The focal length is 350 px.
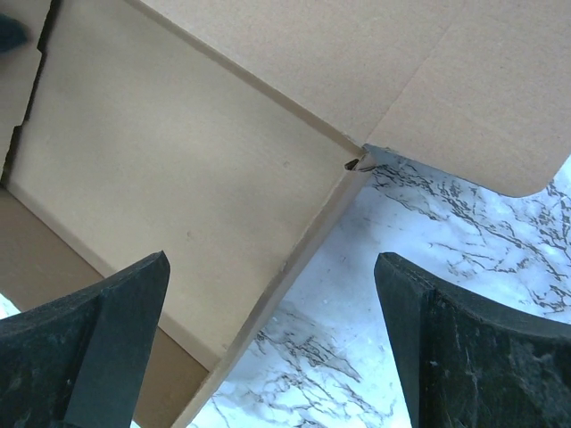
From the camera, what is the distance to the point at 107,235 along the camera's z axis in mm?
253

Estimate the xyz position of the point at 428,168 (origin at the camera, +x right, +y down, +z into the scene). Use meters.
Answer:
(0.072, -0.024, 0.179)

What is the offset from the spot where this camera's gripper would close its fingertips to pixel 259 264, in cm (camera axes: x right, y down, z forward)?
(-1.0, 1.2, 6.8)

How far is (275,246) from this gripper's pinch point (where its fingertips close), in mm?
62

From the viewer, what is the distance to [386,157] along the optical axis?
0.185 m

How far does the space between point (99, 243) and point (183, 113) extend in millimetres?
118

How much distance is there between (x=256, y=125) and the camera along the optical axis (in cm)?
20.4

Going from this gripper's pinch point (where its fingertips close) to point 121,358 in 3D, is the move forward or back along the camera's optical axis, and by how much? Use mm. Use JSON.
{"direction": "back", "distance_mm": 44}

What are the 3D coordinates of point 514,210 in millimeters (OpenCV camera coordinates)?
(110, -2, 169)

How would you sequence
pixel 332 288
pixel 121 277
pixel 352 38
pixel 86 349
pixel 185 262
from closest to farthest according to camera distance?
pixel 86 349 < pixel 121 277 < pixel 352 38 < pixel 332 288 < pixel 185 262

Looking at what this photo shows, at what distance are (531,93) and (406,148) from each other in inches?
1.68

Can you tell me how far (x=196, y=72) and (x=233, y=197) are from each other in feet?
0.260

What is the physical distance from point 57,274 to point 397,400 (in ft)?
0.784

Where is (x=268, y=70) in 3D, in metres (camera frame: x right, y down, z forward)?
(-0.008, -0.060, 0.144)

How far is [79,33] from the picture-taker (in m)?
0.236

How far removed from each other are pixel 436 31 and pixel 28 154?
0.293 metres

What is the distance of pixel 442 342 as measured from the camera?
0.292 feet

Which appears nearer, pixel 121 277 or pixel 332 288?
pixel 121 277

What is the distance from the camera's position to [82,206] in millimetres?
257

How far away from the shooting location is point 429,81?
0.410 feet

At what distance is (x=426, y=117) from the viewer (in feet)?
0.411

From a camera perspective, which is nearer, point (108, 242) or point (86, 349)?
point (86, 349)

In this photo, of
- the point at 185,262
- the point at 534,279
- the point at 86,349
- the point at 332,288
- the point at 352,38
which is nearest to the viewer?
the point at 86,349

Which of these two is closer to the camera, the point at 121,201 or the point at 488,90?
the point at 488,90

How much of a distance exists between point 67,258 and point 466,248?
10.48 inches

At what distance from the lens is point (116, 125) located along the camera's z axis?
9.36 inches

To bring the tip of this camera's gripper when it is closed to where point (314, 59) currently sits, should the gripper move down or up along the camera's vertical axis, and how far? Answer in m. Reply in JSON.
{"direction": "up", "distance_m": 0.080}
